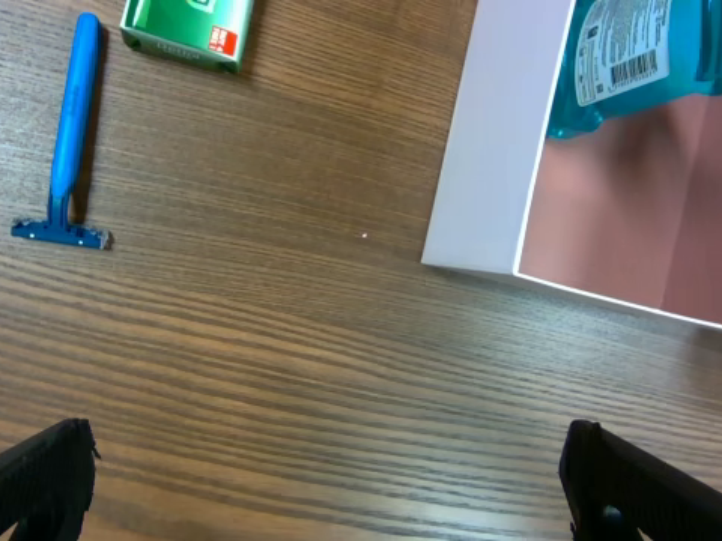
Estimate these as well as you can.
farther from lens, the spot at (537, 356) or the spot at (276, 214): spot at (537, 356)
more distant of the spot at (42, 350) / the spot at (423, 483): spot at (423, 483)
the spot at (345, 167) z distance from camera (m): 0.281
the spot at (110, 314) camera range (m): 0.247
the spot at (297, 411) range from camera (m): 0.281
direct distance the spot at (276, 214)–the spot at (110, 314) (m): 0.103
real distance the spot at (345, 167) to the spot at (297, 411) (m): 0.143
